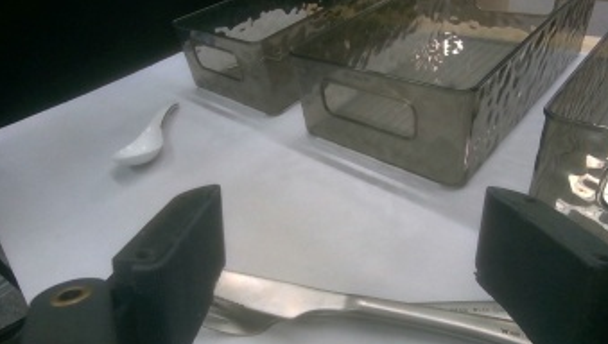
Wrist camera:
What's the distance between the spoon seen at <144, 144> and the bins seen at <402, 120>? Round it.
About 24cm.
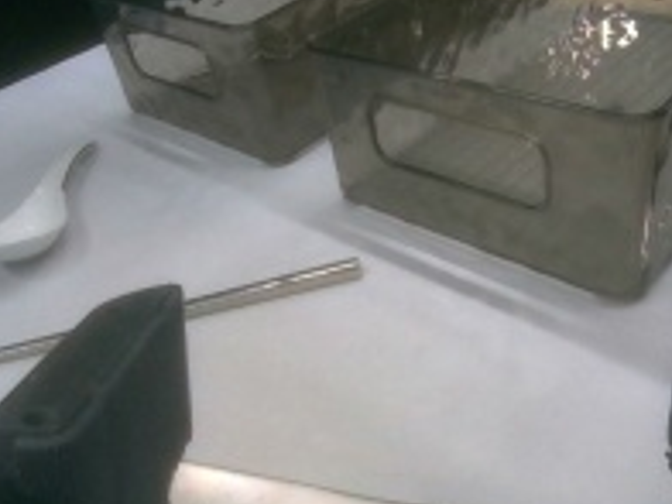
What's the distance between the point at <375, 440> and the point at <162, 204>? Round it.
About 20cm.
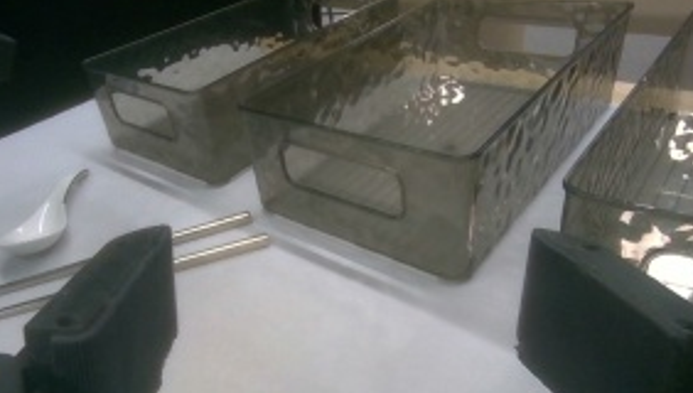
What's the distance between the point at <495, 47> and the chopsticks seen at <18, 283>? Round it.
About 42cm.
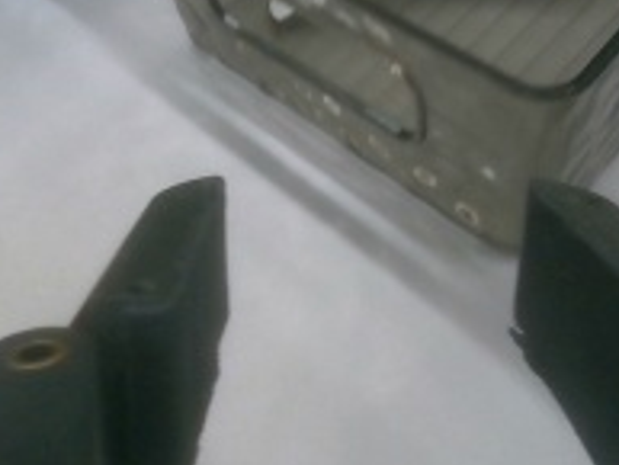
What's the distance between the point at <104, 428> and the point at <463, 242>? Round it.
About 15cm.
